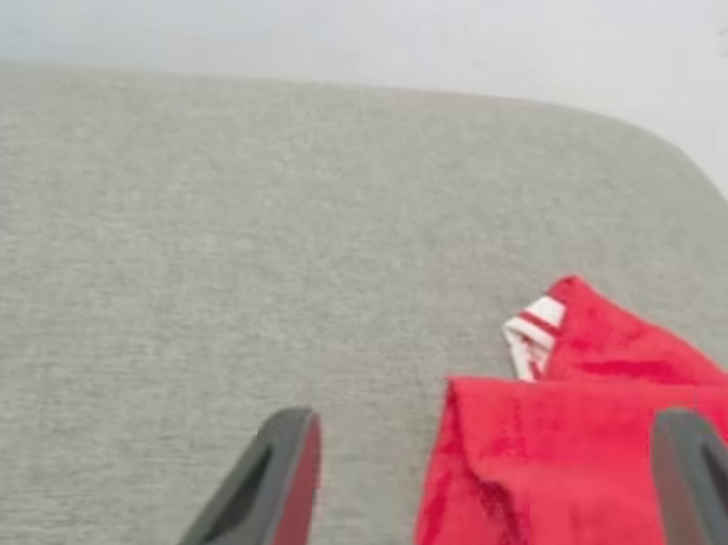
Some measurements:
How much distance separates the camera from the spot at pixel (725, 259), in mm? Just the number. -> 356
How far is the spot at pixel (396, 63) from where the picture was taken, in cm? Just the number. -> 59.0
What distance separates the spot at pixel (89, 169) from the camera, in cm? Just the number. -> 33.2
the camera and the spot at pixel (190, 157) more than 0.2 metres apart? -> yes
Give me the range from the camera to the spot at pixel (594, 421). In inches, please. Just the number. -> 8.9
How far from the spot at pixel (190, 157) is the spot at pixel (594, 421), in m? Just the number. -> 0.201
